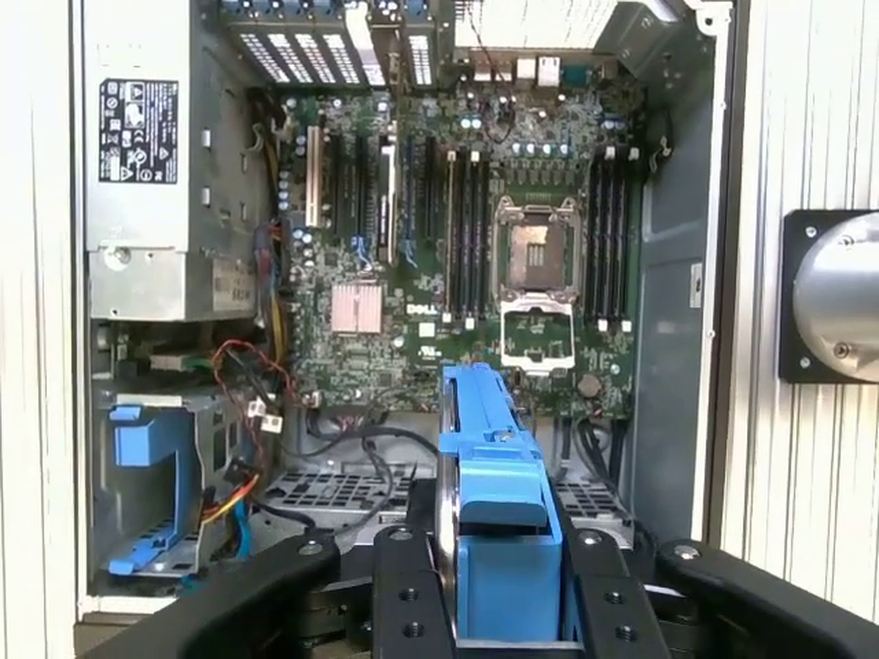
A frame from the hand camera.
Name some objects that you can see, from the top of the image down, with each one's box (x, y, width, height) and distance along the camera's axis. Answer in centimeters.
green motherboard: [279, 77, 365, 340], 48.2 cm
CPU socket: [493, 196, 89, 180], 48.3 cm
round metal cylinder: [792, 213, 87, 169], 47.0 cm
blue drive bracket: [440, 364, 123, 279], 11.2 cm
blue drive bracket: [109, 405, 86, 170], 36.0 cm

